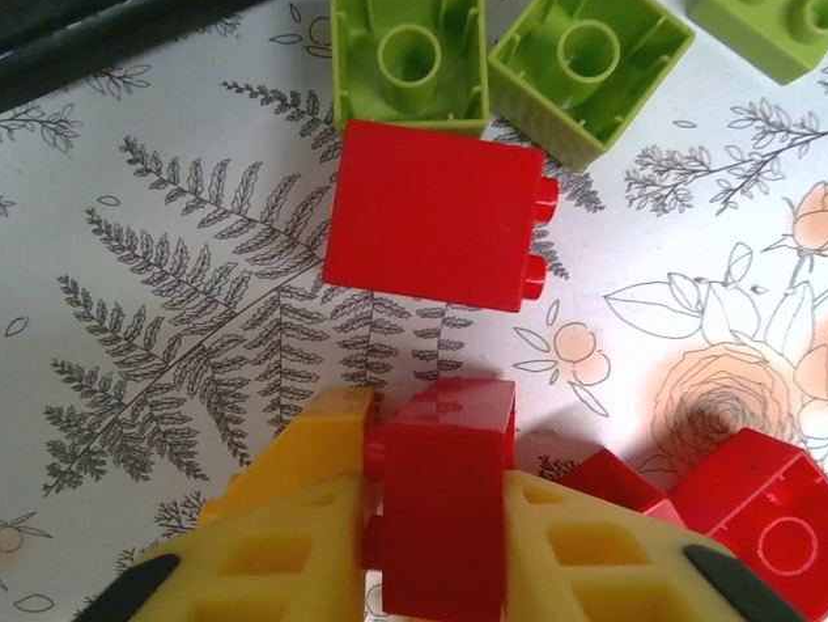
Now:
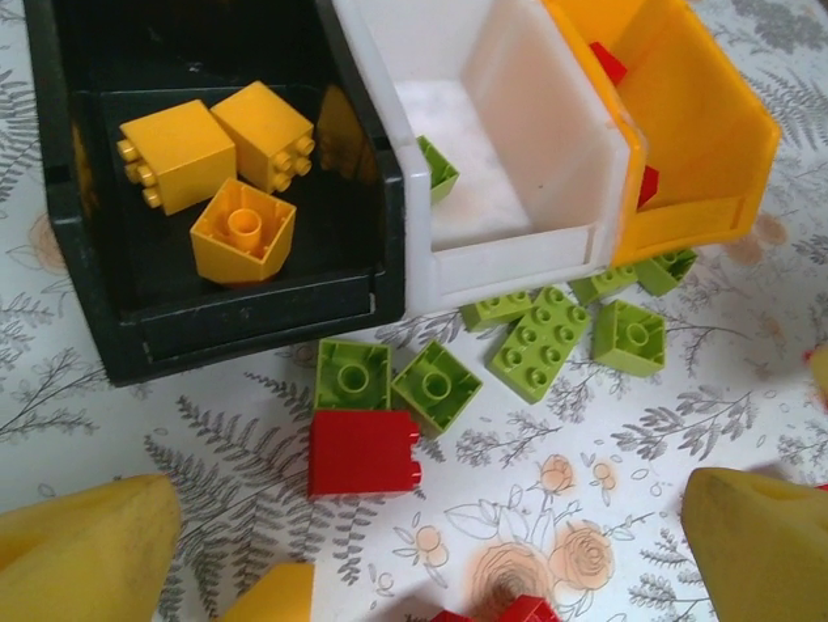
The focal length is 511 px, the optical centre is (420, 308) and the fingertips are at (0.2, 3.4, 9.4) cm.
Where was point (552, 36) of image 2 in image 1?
out of view
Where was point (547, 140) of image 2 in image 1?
out of view
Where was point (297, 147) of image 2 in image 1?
out of view
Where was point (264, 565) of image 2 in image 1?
[307, 393]
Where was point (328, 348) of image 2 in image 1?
[356, 7]
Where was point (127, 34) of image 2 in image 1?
out of view
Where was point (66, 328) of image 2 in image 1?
out of view
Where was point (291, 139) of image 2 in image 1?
out of view
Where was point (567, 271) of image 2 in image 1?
out of view
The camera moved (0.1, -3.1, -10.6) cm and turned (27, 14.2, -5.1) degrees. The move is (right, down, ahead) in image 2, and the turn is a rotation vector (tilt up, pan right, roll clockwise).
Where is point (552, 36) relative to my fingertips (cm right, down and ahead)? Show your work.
Match in image 1: out of view, so can't triangulate
Depth ~ 27.1 cm
Right of the camera ~ 7.1 cm
Down from the camera ~ -14.6 cm
Offset = (right, down, depth) - fingertips = (7.1, -14.6, 27.1) - (0.2, 3.4, 9.4) = (6.9, -18.0, 17.7) cm
Between the fingers? no
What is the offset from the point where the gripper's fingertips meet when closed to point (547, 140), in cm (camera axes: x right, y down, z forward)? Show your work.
Match in image 1: out of view, so can't triangulate
Depth ~ 28.6 cm
Right of the camera = (x - centre x) * depth / focal length = (547 - 420) * 28.6 / 511 = 7.1 cm
Down from the camera = (y - centre y) * depth / focal length = (140 - 308) * 28.6 / 511 = -9.4 cm
Offset = (right, down, depth) - fingertips = (7.1, -9.4, 28.6) - (0.2, 3.4, 9.4) = (6.9, -12.8, 19.2) cm
Between the fingers? no
